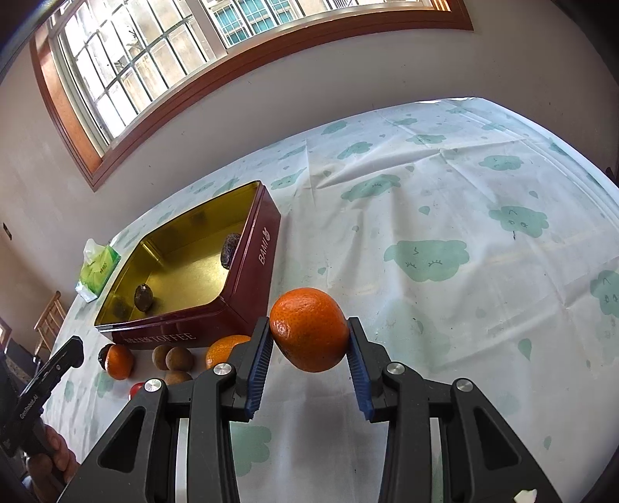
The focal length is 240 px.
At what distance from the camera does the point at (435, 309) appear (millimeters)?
approximately 137 mm
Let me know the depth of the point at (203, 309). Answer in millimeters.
approximately 146 mm
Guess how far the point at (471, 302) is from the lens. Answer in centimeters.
approximately 12.8 cm
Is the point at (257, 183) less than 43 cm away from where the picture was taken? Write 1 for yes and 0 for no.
1
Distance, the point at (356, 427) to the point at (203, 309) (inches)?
approximately 4.7 in
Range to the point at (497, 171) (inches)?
approximately 7.7 in
